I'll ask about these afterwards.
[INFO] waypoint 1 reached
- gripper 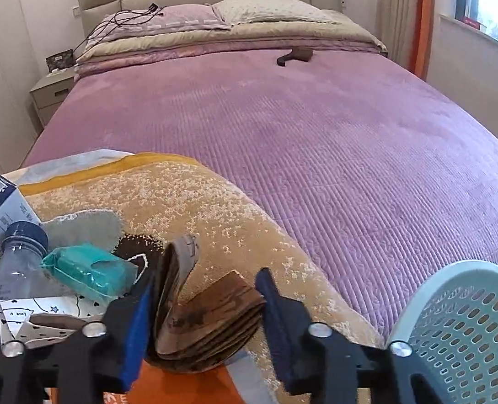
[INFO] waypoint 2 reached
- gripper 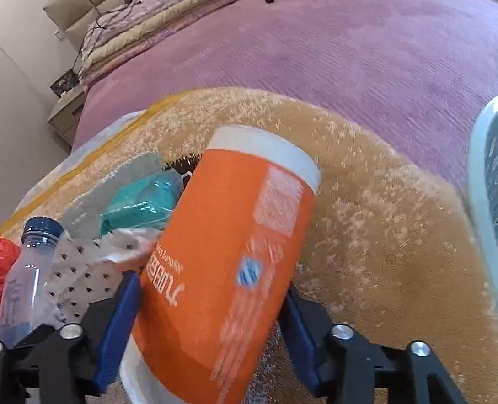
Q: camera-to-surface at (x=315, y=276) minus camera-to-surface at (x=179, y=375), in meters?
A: 0.050
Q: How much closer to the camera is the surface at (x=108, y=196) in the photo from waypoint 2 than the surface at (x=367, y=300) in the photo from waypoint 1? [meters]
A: 0.155
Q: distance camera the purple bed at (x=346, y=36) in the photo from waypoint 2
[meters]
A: 0.604
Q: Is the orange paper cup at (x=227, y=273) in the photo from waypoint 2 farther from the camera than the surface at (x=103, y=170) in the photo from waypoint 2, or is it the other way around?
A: surface at (x=103, y=170) in the photo from waypoint 2
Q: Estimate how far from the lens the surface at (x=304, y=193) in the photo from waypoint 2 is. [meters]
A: 0.106
